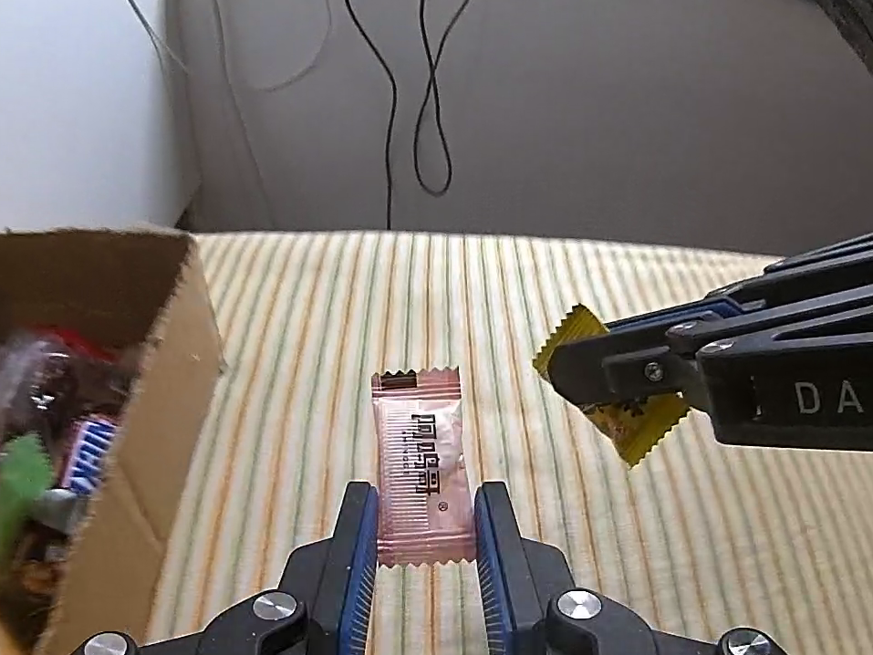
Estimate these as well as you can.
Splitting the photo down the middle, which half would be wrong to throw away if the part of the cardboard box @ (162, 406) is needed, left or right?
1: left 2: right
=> 1: left
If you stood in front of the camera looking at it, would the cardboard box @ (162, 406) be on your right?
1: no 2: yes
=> 2: yes
